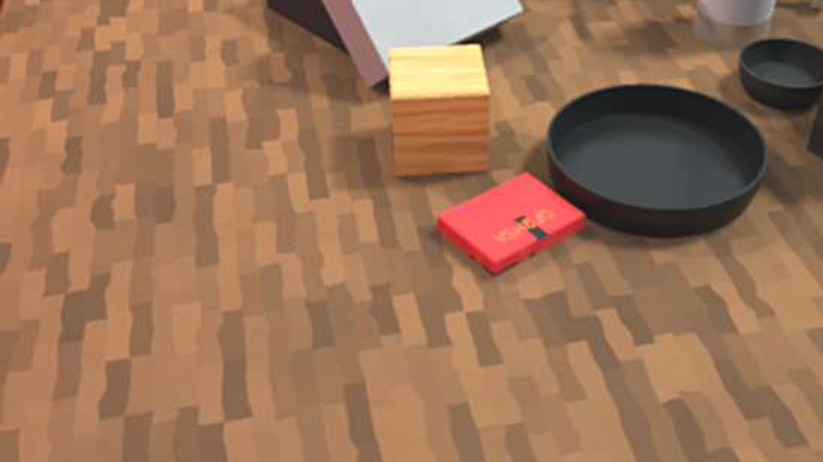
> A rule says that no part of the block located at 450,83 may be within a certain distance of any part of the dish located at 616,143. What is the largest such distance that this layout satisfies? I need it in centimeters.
around 2.7 cm
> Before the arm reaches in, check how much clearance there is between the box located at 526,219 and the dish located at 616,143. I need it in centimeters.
around 0.4 cm
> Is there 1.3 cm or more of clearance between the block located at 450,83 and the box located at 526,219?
yep
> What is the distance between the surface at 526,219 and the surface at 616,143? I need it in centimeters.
around 8.4 cm
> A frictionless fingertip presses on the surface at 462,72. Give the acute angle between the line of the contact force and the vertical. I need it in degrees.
around 0 degrees
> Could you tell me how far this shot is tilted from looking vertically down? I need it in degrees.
around 50 degrees
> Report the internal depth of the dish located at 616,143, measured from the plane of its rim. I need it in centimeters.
around 1.6 cm
